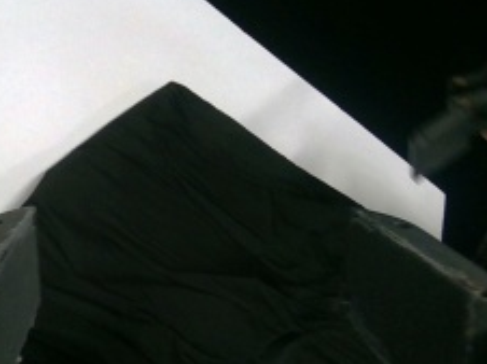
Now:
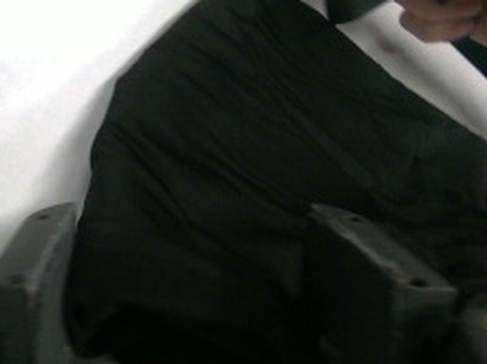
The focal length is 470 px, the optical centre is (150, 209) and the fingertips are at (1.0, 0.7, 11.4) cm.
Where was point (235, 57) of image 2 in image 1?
[152, 153]
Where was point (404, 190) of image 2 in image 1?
[293, 256]
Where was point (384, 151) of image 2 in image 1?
[279, 225]
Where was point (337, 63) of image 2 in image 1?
[245, 157]
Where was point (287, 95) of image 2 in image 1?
[195, 182]
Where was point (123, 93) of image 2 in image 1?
[46, 182]
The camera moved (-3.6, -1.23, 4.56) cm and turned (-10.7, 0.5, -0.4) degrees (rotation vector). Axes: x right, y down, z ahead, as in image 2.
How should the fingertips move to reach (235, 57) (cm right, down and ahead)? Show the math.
In image 1: (152, 153)
Lens distortion: small
Corrected for the turn = (152, 153) rotated by (10.7, -0.5, 0.4) degrees = (149, 61)
Disparity in x = 149 − 235 = -86 px
Pixels from centre = 149 − 150 = -1 px
Depth = (focal length × move right − pixels from centre × move ahead) ÷ disparity = (470 × (-3.6) − (-1) × 4.56) ÷ (-86) = (-1692 − (-4.56)) ÷ (-86) = -1687.44 ÷ (-86) = 19.6 cm
Right of the camera = (x − centre x) × depth ÷ focal length = (235 − 150) × 19.6 ÷ 470 = 3.5 cm
Down from the camera = (y − centre y) × depth ÷ focal length = (57 − 209) × 19.6 ÷ 470 = -6.3 cm
From the fingertips = (right, down, depth) − fingertips = (3.5, -6.3, 19.6) − (1.0, 0.7, 11.4) = (2.5, -7.0, 8.2) cm
Between the fingers? no
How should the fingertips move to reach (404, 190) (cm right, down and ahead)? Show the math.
In image 1: (293, 256)
Lens distortion: small
Corrected for the turn = (293, 256) rotated by (10.7, -0.5, 0.4) degrees = (288, 169)
Disparity in x = 288 − 404 = -116 px
Pixels from centre = 288 − 150 = 138 px
Depth = (focal length × move right − pixels from centre × move ahead) ÷ disparity = (470 × (-3.6) − 138 × 4.56) ÷ (-116) = (-1692 − 629.28) ÷ (-116) = -2321.28 ÷ (-116) = 20.0 cm
Right of the camera = (x − centre x) × depth ÷ focal length = (404 − 150) × 20.0 ÷ 470 = 10.8 cm
Down from the camera = (y − centre y) × depth ÷ focal length = (190 − 209) × 20.0 ÷ 470 = -0.8 cm
From the fingertips = (right, down, depth) − fingertips = (10.8, -0.8, 20.0) − (1.0, 0.7, 11.4) = (9.8, -1.5, 8.6) cm
Between the fingers? no
